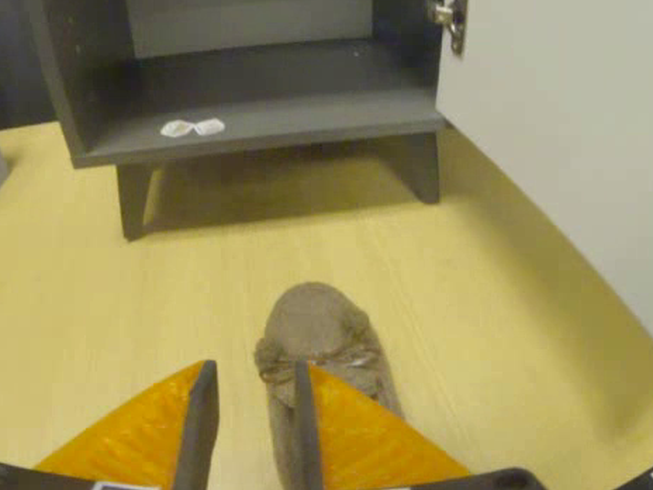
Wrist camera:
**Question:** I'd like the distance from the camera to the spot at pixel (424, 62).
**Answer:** Roughly 47.1 cm.

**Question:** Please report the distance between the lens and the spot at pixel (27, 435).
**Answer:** 29.1 cm, roughly.

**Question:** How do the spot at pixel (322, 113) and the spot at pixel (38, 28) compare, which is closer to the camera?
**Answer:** The spot at pixel (38, 28) is in front.

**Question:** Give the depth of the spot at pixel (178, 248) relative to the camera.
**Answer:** Approximately 46.7 cm.

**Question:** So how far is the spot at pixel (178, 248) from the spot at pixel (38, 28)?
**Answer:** About 28.6 cm apart.

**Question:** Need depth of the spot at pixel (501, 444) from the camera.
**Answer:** Estimated at 31.3 cm.

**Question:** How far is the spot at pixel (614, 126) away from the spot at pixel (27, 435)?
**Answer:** Somewhere around 48.4 cm.

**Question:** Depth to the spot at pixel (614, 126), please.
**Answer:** 21.5 cm or so.

